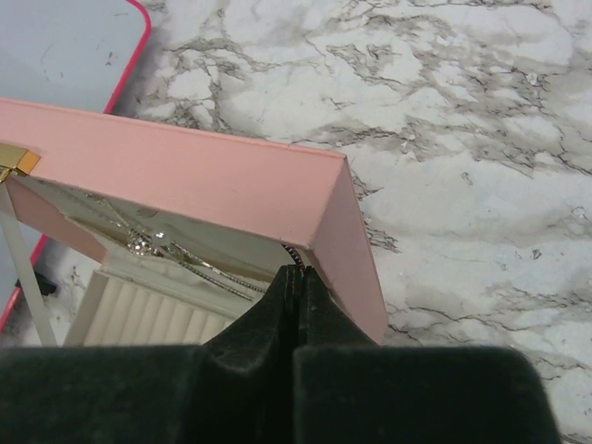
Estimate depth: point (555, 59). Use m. 0.32 m.
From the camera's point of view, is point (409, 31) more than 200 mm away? yes
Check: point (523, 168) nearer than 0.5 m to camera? yes
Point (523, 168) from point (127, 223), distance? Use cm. Approximately 29 cm.
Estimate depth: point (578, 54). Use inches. About 13 in from the camera.
